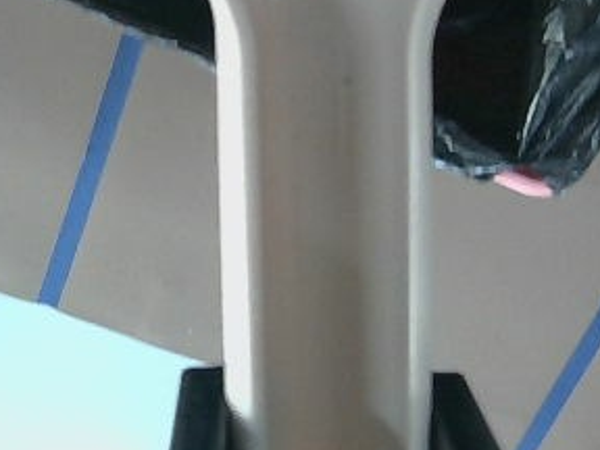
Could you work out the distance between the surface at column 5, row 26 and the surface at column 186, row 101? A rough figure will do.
Best guess: 3 inches.
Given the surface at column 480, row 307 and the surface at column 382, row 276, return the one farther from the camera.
The surface at column 480, row 307 is the farther one.
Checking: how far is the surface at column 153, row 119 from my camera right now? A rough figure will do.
About 16 inches.
